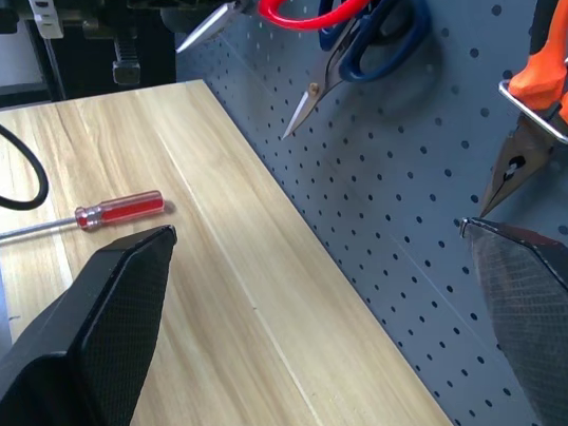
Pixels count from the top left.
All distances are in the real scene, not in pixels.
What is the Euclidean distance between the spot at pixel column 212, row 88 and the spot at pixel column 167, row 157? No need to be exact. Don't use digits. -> sixteen centimetres
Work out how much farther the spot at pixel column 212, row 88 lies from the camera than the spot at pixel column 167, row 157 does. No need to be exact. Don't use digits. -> ten centimetres
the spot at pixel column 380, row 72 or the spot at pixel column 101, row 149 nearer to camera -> the spot at pixel column 380, row 72
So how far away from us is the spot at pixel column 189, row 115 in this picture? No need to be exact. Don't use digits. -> fifty-seven centimetres
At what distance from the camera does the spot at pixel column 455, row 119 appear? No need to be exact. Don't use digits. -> twenty-five centimetres
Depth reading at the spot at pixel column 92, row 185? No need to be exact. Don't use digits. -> forty-five centimetres
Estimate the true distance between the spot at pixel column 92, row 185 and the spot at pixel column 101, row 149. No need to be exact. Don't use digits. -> six centimetres
